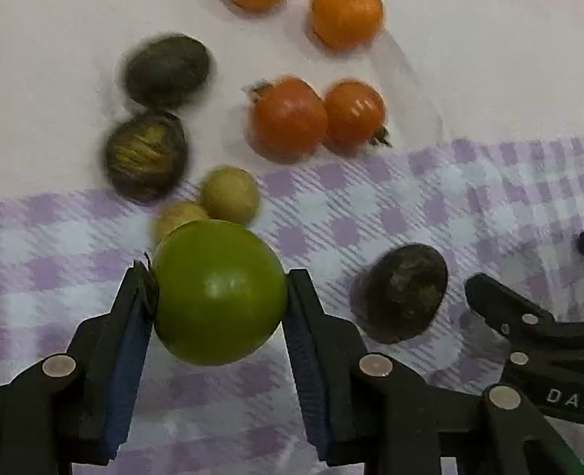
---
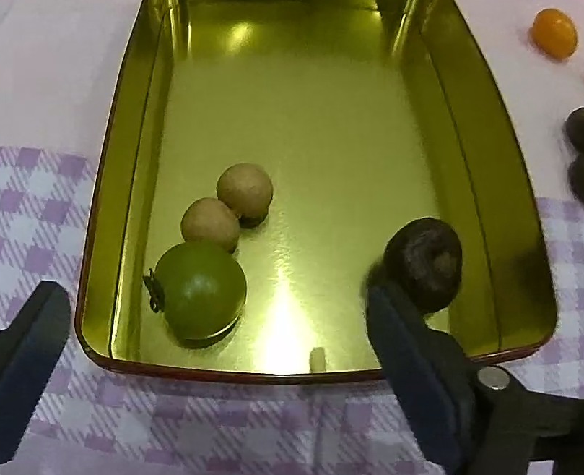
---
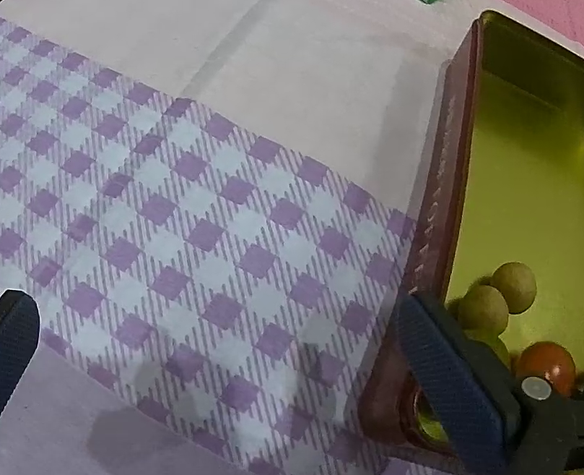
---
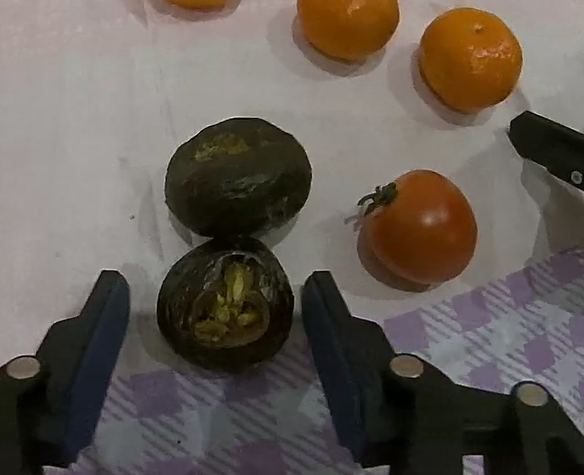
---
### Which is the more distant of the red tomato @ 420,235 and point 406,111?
point 406,111

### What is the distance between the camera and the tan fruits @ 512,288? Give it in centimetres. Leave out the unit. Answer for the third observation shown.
19.0

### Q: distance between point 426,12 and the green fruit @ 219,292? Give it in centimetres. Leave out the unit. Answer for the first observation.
24.4

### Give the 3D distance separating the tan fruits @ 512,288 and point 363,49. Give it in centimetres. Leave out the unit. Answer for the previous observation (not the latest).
16.5

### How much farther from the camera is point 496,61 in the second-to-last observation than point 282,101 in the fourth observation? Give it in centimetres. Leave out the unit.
10.3

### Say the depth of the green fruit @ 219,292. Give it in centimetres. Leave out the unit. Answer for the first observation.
10.9

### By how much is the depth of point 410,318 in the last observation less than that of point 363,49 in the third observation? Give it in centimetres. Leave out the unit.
12.0

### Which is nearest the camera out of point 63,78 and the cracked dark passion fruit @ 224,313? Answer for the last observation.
cracked dark passion fruit @ 224,313

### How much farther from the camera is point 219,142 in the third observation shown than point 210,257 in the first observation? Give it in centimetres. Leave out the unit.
10.2

